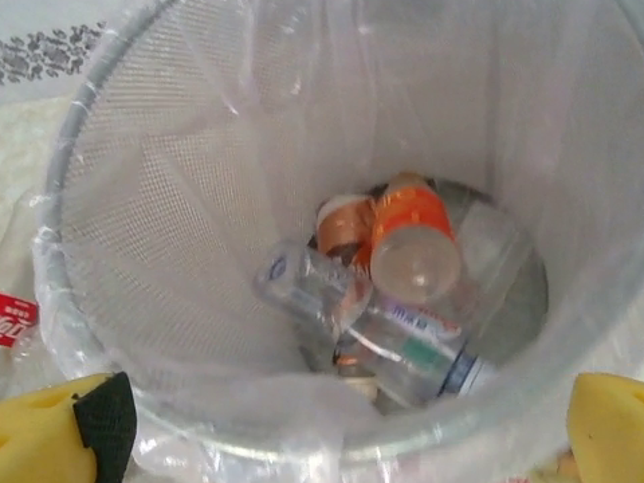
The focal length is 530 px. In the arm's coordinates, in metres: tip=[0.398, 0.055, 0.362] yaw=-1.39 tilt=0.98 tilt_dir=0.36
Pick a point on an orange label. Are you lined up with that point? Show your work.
Orange label: at (408, 207)
Going straight down, the gripper lands at: (409, 434)
Gap right in the picture ~ -0.016 m
Gap up in the picture ~ 0.162 m
Picture right, in the arm's axes = (cos(yaw), sin(yaw)) = (cos(-1.39), sin(-1.39)) = (0.180, -0.984)
Picture up, in the arm's axes = (-sin(yaw), cos(yaw)) = (0.984, 0.180)
Move = gap right * picture right + gap up * picture up = -0.016 * (0.180, -0.984) + 0.162 * (0.984, 0.180) = (0.157, 0.045) m
New position = tip + move = (0.398, 0.055) + (0.157, 0.045) = (0.555, 0.100) m
Length of the move = sqrt(0.157**2 + 0.045**2) = 0.163 m
Lined up (within 0.02 m)? 0.163 >= 0.02, so no
